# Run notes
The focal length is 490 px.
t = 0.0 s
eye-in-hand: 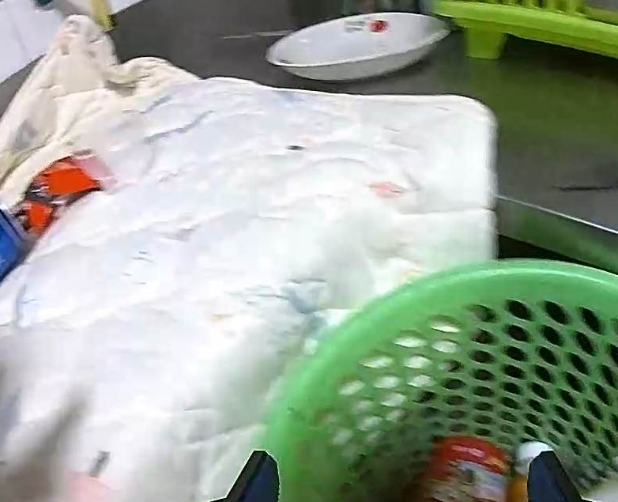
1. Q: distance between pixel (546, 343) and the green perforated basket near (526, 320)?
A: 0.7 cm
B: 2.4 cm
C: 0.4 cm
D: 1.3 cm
B
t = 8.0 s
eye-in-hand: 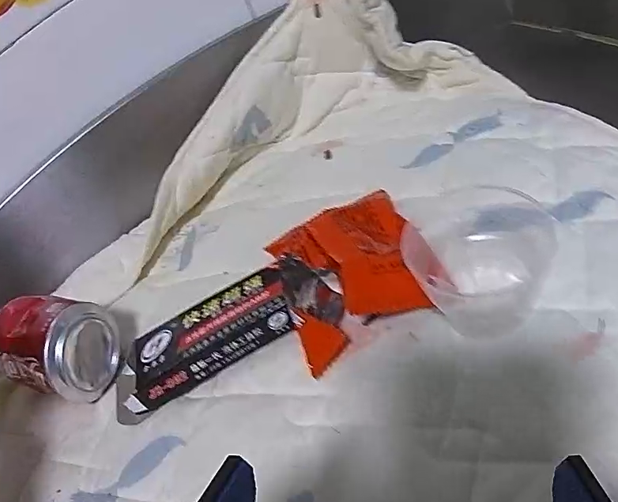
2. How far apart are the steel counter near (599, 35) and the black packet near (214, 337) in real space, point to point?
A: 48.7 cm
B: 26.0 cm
A
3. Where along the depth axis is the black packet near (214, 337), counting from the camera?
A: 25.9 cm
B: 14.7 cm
A
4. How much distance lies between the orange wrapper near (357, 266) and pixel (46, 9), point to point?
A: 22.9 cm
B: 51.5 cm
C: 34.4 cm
C
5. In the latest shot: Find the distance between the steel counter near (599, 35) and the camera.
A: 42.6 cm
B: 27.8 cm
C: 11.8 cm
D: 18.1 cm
A
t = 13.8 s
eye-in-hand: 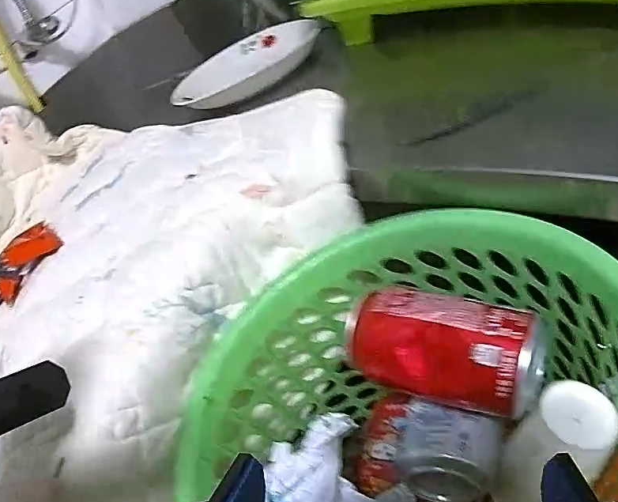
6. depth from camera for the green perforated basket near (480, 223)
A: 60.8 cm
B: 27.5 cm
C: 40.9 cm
B
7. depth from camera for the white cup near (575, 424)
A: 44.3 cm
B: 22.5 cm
B
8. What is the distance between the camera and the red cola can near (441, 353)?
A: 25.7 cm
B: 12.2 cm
A
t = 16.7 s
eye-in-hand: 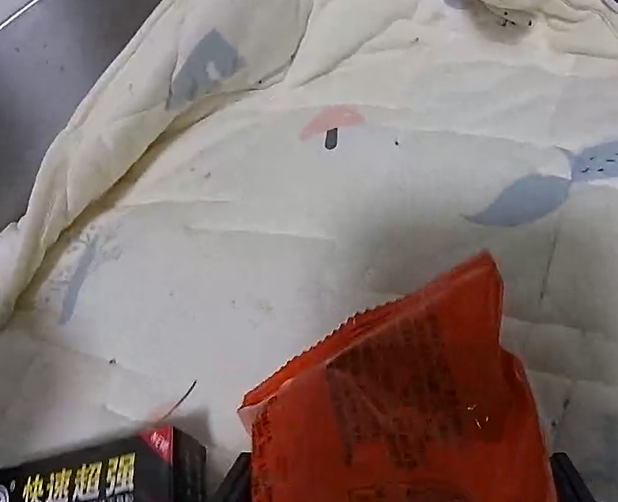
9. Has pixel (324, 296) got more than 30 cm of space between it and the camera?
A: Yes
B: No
B
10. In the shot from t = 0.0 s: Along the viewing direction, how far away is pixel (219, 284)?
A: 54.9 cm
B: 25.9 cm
B
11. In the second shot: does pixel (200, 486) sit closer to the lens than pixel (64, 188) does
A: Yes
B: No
A
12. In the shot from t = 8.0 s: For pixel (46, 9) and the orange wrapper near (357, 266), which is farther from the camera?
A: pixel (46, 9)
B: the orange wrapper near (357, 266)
A
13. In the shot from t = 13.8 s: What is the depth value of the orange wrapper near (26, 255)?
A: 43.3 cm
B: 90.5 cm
A
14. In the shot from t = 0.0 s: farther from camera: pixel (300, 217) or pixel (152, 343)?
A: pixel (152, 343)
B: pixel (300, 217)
B
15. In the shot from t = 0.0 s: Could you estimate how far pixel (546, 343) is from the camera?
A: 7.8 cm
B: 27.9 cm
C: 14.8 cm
B
